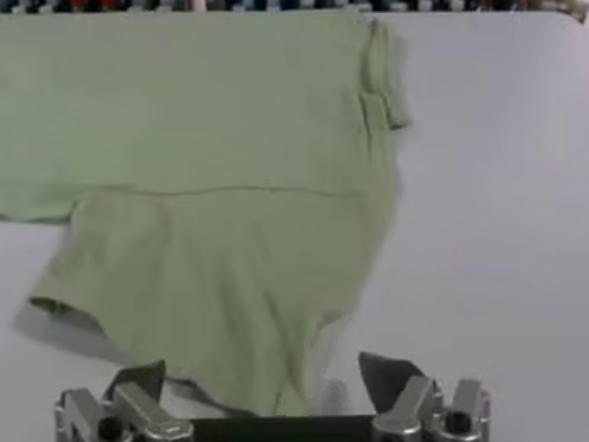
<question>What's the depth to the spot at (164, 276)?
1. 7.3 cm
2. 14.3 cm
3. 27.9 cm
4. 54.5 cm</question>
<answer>3.</answer>
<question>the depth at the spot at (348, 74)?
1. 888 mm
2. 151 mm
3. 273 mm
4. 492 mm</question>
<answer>4.</answer>
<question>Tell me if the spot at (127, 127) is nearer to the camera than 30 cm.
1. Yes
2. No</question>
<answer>2.</answer>
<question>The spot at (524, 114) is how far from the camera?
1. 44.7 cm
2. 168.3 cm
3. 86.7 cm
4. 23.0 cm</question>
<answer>1.</answer>
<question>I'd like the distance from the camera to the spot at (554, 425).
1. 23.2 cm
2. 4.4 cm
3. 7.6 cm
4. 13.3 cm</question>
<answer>1.</answer>
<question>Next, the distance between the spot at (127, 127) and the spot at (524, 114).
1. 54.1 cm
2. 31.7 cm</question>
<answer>2.</answer>
